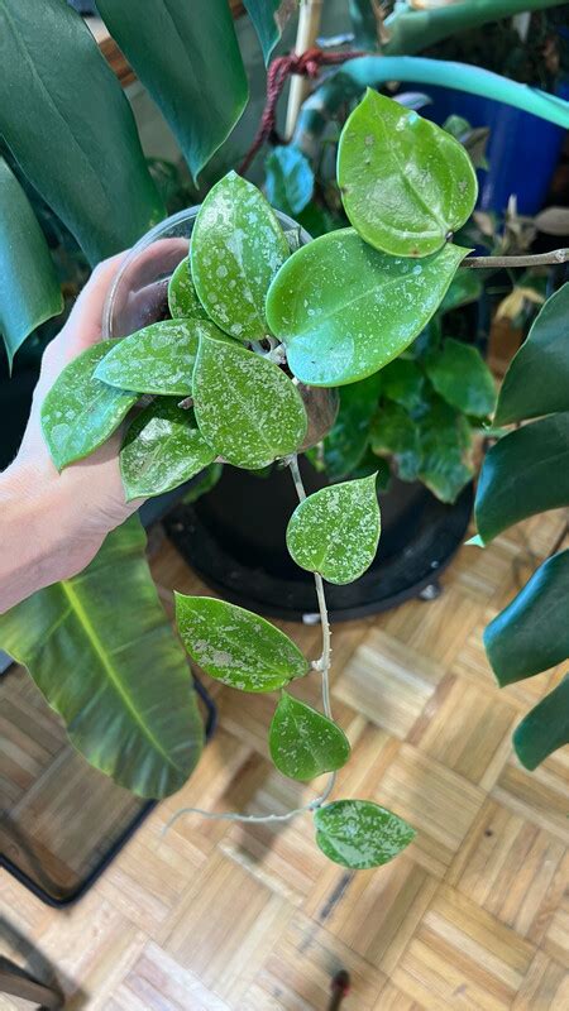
Which of the spot at pixel column 14, row 411 and the black plastic pot at column 268, row 568 is at the front, depth-wise?
spot at pixel column 14, row 411

What is the depth value of the spot at pixel column 89, row 798, in mm?
1091

Is the spot at pixel column 359, row 728 less than 3000 millimeters out from the lens?
yes

How far is the spot at pixel column 103, row 204 from me, looking through this camera, in mm?
672

How far is the black plastic pot at column 268, row 568 to the spot at pixel column 103, row 204, in mm?
625

